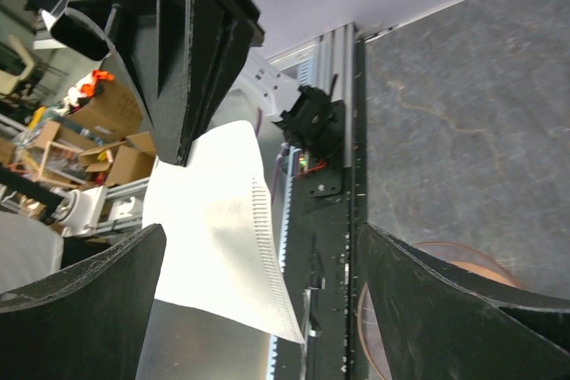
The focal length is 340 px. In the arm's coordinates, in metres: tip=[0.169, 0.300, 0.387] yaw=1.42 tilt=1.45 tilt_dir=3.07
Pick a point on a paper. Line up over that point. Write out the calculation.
Paper: at (207, 201)
Spot straight below the gripper: (260, 231)
Offset right in the image ≈ -0.021 m
Offset up in the image ≈ 0.015 m
Image right, in the arm's axes = (cos(yaw), sin(yaw)) = (cos(1.42), sin(1.42)) = (0.150, 0.989)
Image up, in the arm's axes = (-sin(yaw), cos(yaw)) = (-0.989, 0.150)
Move = offset right * image right + offset up * image up = -0.021 * (0.150, 0.989) + 0.015 * (-0.989, 0.150) = (-0.018, -0.019) m
Target = tip + move = (0.169, 0.300) + (-0.018, -0.019) = (0.151, 0.281) m
Distance to move = sqrt((-0.018)^2 + (-0.019)^2) = 0.026 m
Lined up already (within 0.02 m)? 0.026 >= 0.02, so no
